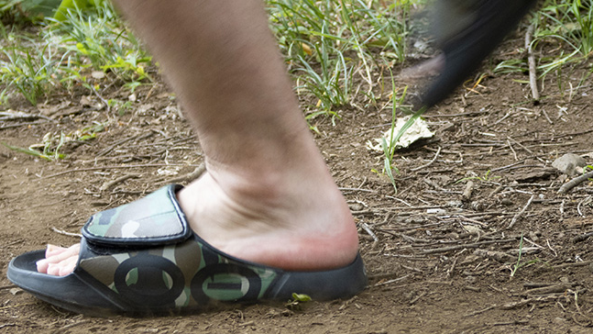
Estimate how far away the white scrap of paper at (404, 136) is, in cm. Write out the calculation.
Edges: (366, 147), (427, 122)
Actual size ≈ 6.0 cm
Size in the image = √((427 − 366)² + (147 − 122)²) = 66 px
Focal length ≈ 2520 px
Distance from the camera = focal length × actual size ÷ size in the image = 2520 × 6.0 ÷ 66 = 229.1 cm
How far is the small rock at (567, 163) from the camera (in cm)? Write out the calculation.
Edges: (554, 159), (581, 172)
Actual size ≈ 2.6 cm
Size in the image = √((581 − 554)² + (172 − 159)²) = 30 px
Distance from the camera = focal length × actual size ÷ size in the image = 2520 × 2.6 ÷ 30 = 218.4 cm
